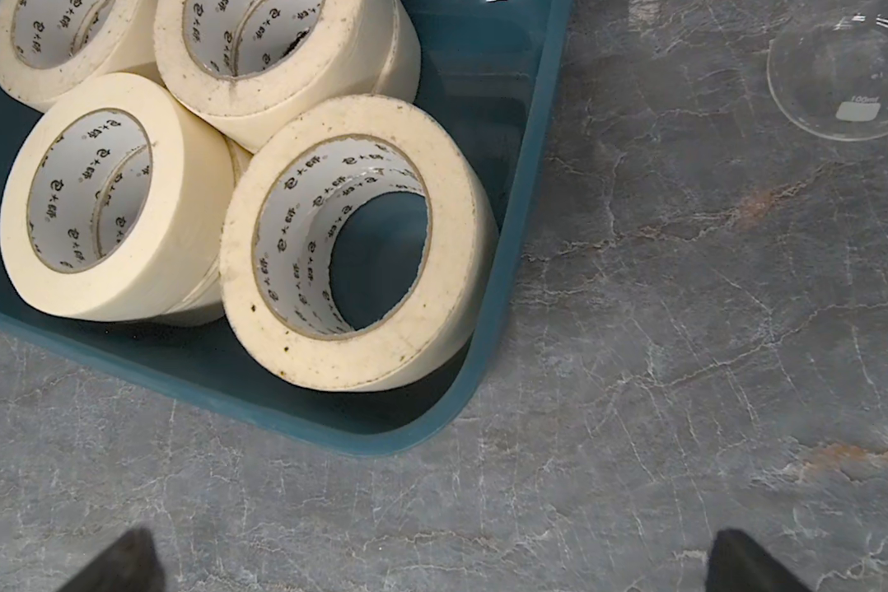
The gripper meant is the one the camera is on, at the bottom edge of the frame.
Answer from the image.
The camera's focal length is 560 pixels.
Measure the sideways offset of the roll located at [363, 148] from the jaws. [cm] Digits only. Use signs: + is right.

-2.9

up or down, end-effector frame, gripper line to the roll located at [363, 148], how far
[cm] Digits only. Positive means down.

-1.6

